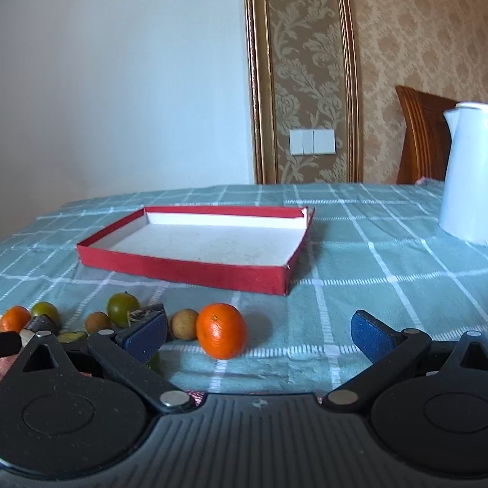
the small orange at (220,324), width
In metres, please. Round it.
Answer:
0.04m
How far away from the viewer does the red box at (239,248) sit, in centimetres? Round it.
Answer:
40cm
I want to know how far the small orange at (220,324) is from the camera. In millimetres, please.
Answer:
207mm
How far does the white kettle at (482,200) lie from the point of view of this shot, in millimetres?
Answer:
355mm
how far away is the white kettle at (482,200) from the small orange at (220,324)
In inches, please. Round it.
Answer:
17in
